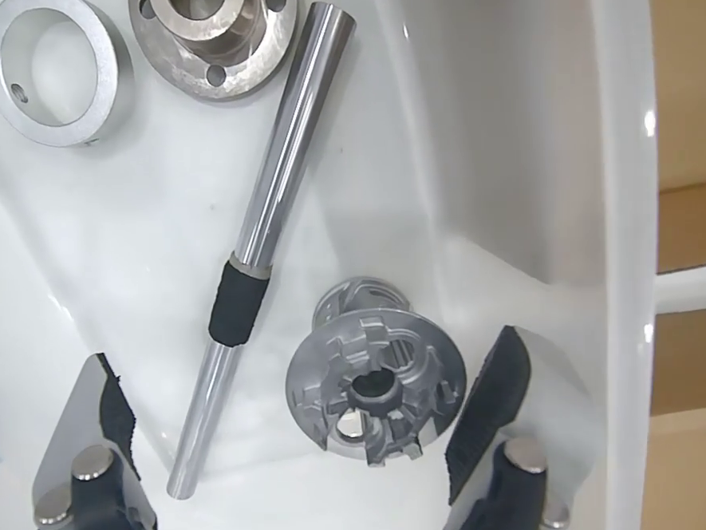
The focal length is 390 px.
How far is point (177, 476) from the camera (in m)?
0.217
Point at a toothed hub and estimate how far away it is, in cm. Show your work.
Position in the image: (376, 389)
Edge pixels: (315, 442), (424, 317)
Size in pixels = √((424 - 315)² + (442 - 317)²) = 166 px
Physical size ≈ 5.0 cm
Distance from the camera = focal length × physical size / size in pixels = 390 × 5.0 / 166 = 11.7 cm
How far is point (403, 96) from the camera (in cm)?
14.0
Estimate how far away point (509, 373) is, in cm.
9.0
